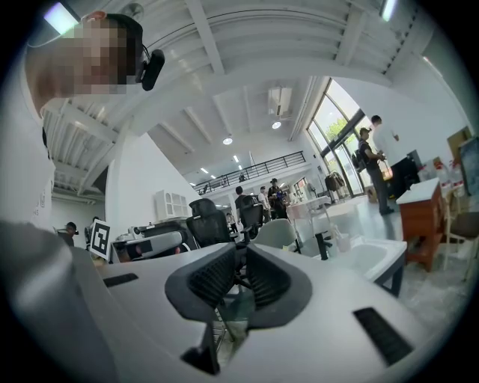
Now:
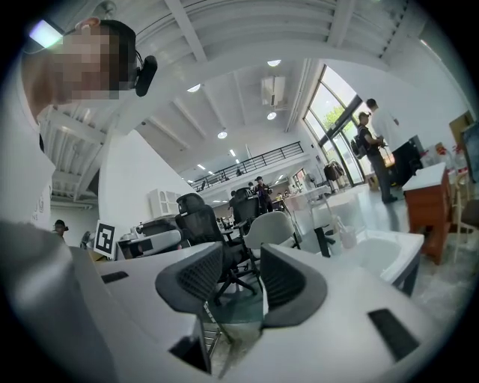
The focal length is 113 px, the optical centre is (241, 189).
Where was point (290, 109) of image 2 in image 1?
[294, 119]
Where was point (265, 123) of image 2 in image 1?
[269, 132]
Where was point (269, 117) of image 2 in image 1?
[273, 126]
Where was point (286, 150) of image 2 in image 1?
[288, 159]
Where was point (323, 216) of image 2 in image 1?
[322, 225]
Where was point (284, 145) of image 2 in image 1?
[286, 154]
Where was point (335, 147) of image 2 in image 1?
[337, 158]
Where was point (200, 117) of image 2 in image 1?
[207, 122]
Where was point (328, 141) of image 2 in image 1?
[330, 152]
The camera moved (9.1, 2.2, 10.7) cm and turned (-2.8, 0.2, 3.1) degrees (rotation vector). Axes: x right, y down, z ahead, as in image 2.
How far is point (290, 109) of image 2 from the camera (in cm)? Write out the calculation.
Match in image 1: (294, 119)
Lens distortion: too large to triangulate
Depth ~ 511.5 cm
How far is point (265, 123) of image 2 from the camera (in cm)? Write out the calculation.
Match in image 1: (269, 132)
Lens distortion: too large to triangulate
Depth ~ 679.4 cm
